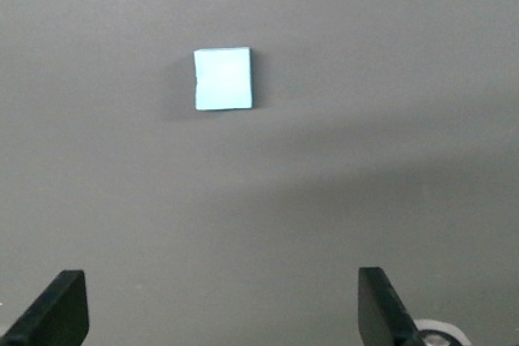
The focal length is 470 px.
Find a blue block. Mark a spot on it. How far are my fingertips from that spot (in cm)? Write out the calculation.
Where the fingertips would meet: at (224, 299), depth ≈ 16.4 cm
Blue block: at (224, 75), depth ≈ 48.9 cm
Forward = object depth - fingertip depth = 48.9 - 16.4 = 32.5 cm
Right of the fingertips ≈ -2.1 cm
Down from the fingertips ≈ -11.2 cm
Distance = sqrt(forward^2 + right^2 + down^2) = sqrt(32.5^2 + (-2.1)^2 + (-11.2)^2) = 34.4 cm
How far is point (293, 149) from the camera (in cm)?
56.7
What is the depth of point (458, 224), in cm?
58.7
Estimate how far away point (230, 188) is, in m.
0.58
